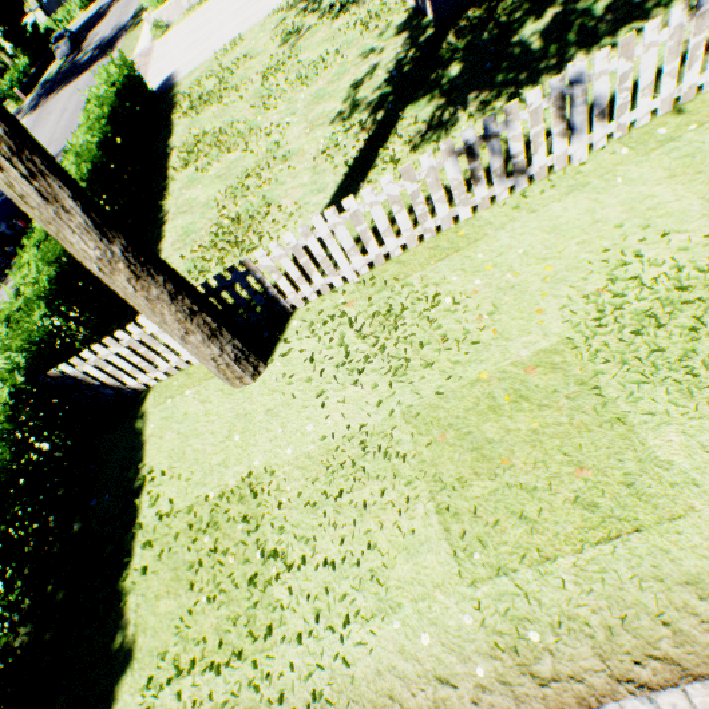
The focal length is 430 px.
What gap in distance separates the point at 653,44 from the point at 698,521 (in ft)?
17.1

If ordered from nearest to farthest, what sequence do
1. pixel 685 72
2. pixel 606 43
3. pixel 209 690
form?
pixel 209 690, pixel 685 72, pixel 606 43

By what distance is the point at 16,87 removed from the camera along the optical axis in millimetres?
37712

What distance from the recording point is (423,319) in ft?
19.0

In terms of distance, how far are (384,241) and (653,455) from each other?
416 centimetres

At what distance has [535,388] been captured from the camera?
15.2 feet

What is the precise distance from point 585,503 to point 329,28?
1501 centimetres

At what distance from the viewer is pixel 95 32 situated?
1652 inches

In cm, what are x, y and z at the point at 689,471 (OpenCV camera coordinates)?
(282, 100, 371)

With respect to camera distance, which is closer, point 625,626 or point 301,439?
point 625,626

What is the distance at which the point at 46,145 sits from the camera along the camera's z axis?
76.8ft

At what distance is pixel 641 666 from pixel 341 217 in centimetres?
549

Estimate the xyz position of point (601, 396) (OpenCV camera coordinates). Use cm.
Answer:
(242, 43, 433)

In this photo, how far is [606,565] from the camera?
357 centimetres

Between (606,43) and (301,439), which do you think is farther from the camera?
(606,43)

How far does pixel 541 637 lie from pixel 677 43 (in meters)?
6.55

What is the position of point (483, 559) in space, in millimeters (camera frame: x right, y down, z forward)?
(1188, 1911, 3941)

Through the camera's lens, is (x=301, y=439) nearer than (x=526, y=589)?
No

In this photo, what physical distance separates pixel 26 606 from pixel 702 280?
936 cm

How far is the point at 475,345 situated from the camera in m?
5.24

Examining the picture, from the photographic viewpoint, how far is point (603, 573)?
3.55 m

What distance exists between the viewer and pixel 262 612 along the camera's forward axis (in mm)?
4476

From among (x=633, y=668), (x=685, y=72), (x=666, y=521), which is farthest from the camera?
(x=685, y=72)
